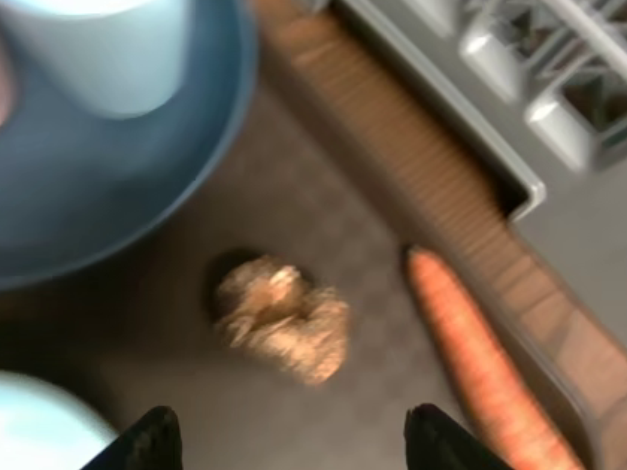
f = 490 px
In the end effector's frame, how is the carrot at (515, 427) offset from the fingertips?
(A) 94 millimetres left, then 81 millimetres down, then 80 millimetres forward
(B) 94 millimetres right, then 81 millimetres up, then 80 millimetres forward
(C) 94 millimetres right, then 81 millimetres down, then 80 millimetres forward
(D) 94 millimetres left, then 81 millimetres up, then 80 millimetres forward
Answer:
C
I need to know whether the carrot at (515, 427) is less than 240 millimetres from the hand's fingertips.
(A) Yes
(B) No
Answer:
A
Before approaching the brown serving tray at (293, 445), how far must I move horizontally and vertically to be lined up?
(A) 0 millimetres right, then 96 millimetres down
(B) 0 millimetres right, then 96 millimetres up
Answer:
A
